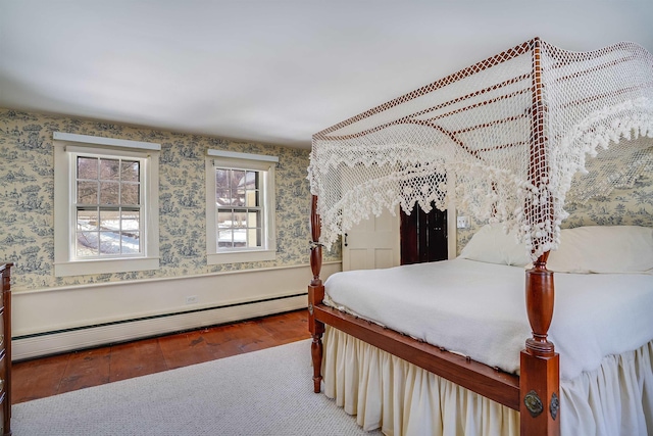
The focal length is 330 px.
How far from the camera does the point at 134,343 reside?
11.0 feet

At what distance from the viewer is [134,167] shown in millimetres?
3590

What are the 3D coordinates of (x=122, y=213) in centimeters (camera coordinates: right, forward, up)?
(-217, 351, 4)

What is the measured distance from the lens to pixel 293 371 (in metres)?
2.64

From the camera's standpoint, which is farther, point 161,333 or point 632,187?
point 161,333

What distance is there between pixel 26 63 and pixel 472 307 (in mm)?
2929

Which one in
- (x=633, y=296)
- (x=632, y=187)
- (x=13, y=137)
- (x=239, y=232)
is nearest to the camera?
(x=633, y=296)

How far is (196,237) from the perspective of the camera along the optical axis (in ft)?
12.7

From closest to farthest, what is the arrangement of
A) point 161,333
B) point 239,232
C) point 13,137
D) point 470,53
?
point 470,53
point 13,137
point 161,333
point 239,232

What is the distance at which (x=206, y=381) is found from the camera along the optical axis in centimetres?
251

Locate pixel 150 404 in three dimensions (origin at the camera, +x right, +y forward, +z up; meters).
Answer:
(-1.17, 2.19, -1.24)

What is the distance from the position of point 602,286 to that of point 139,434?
2.63m

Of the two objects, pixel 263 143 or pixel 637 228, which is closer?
pixel 637 228

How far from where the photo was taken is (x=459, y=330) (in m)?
1.36

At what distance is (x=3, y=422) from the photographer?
175 centimetres

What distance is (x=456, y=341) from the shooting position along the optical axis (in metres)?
1.37

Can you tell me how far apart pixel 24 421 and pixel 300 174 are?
3.53m

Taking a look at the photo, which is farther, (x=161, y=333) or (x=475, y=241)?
(x=161, y=333)

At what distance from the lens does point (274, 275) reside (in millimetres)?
4367

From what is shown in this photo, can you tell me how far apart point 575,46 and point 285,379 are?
289 cm

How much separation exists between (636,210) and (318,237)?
235 centimetres

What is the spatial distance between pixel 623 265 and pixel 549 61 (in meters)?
1.63

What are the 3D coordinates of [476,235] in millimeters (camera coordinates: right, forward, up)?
(1390, 3033, -160)
